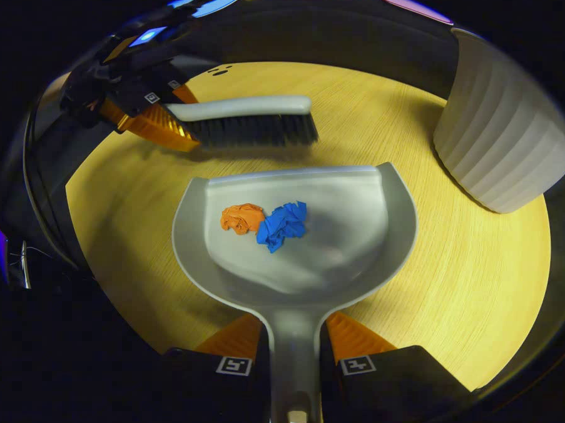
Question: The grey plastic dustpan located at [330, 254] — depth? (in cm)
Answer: 16.1

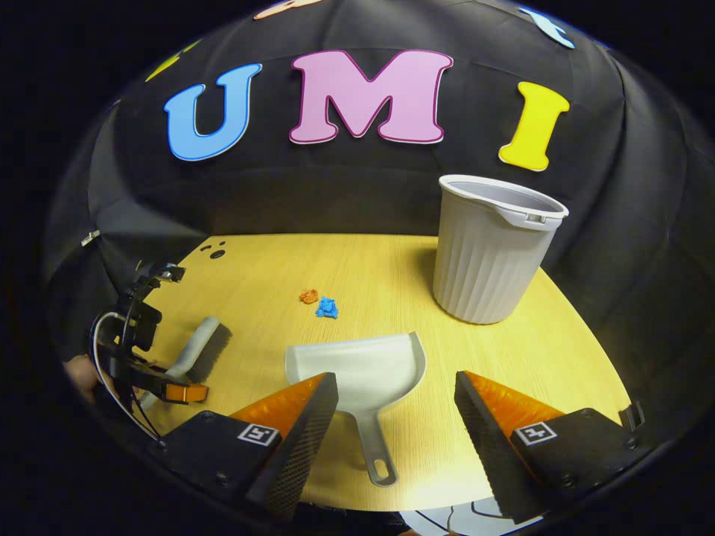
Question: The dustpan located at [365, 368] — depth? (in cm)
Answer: 32.5

